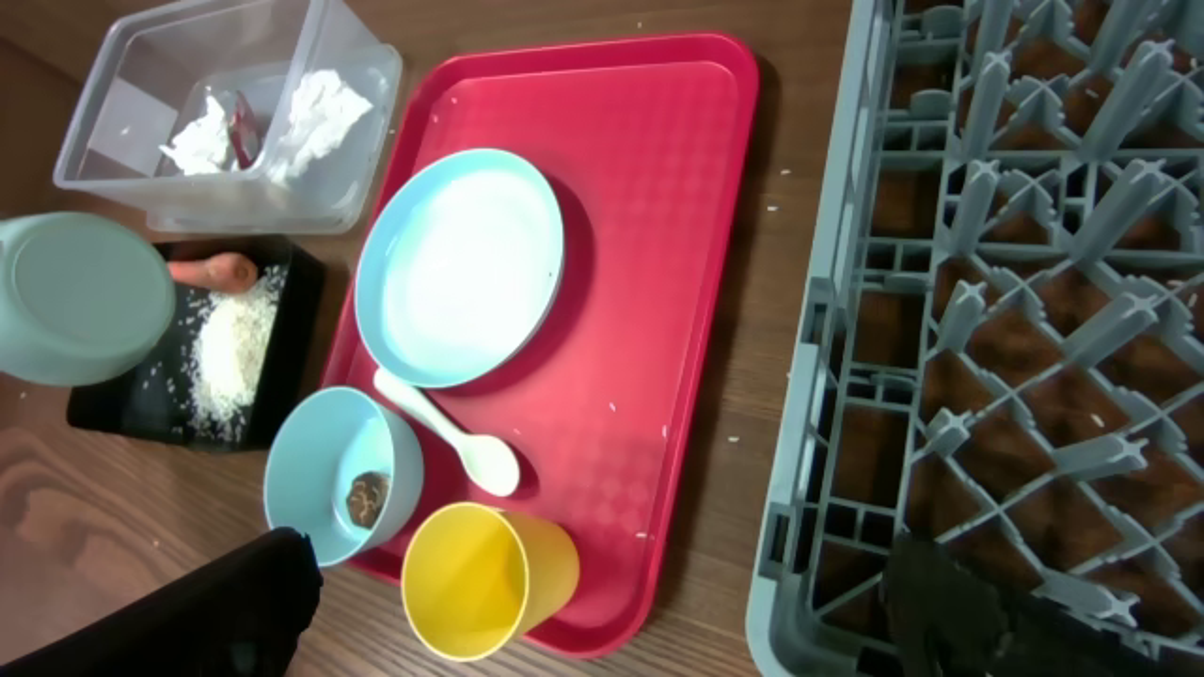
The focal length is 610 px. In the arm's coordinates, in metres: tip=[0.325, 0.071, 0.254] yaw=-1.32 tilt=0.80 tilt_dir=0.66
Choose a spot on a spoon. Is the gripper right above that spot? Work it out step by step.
Spoon: pixel (486, 454)
Spot straight below the gripper: (755, 536)
Offset right in the image ~ -0.184 m
Offset up in the image ~ 0.047 m
Image right, in the arm's axes = (cos(yaw), sin(yaw)) = (cos(-1.32), sin(-1.32)) = (0.248, -0.969)
Image up, in the arm's axes = (-sin(yaw), cos(yaw)) = (0.969, 0.248)
Move = offset right * image right + offset up * image up = -0.184 * (0.248, -0.969) + 0.047 * (0.969, 0.248) = (0.000, 0.190) m
New position = tip + move = (0.325, 0.071) + (0.000, 0.190) = (0.325, 0.261) m
Distance to move = sqrt(0.000**2 + 0.190**2) = 0.190 m
Lined up (within 0.02 m)? 0.190 >= 0.02, so no
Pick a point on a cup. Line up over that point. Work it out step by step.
Cup: pixel (491, 570)
Spot straight below the gripper: (755, 536)
Offset right in the image ~ -0.164 m
Offset up in the image ~ -0.024 m
Image right, in the arm's axes = (cos(yaw), sin(yaw)) = (cos(-1.32), sin(-1.32)) = (0.248, -0.969)
Image up, in the arm's axes = (-sin(yaw), cos(yaw)) = (0.969, 0.248)
Move = offset right * image right + offset up * image up = -0.164 * (0.248, -0.969) + (-0.024) * (0.969, 0.248) = (-0.064, 0.153) m
New position = tip + move = (0.325, 0.071) + (-0.064, 0.153) = (0.261, 0.224) m
Distance to move = sqrt((-0.064)**2 + 0.153**2) = 0.166 m
Already lined up (within 0.02 m)? 0.166 >= 0.02, so no
